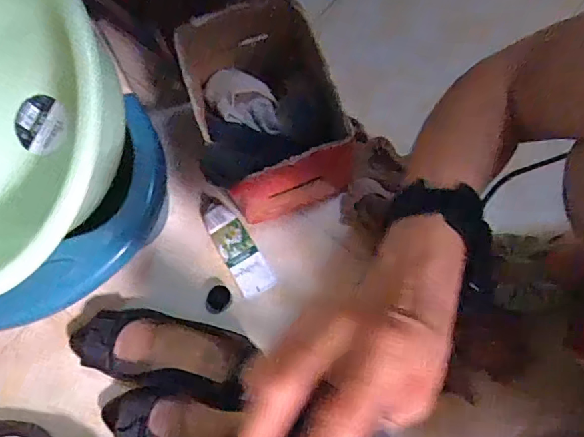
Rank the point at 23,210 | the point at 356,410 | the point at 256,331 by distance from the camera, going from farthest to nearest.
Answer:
the point at 256,331 > the point at 23,210 > the point at 356,410

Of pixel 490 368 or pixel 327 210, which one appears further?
pixel 327 210

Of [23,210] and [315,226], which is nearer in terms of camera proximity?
[23,210]

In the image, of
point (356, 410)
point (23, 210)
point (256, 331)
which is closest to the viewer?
point (356, 410)

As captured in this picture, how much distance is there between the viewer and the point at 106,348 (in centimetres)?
58.8

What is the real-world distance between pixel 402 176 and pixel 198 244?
286 millimetres

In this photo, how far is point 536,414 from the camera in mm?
569

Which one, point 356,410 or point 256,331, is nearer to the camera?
point 356,410

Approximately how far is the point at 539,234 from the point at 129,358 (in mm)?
510

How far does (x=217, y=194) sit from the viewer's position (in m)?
0.641

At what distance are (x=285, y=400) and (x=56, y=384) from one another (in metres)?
0.524

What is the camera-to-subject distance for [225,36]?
1.959 ft

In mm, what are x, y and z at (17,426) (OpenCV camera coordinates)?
(-336, 255, 602)

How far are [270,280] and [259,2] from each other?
33.6 centimetres

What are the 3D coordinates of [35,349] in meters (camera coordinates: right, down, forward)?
(-0.325, 0.166, 0.622)

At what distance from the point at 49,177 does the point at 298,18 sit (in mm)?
342

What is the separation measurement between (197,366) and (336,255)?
0.223 m

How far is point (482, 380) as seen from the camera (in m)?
0.587

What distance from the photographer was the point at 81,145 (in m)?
0.436

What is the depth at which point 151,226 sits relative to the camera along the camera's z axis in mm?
561

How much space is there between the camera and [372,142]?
621 mm

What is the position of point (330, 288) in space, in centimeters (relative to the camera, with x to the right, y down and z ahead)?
(5.1, 9.2, 62.5)

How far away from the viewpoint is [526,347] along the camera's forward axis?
569 mm
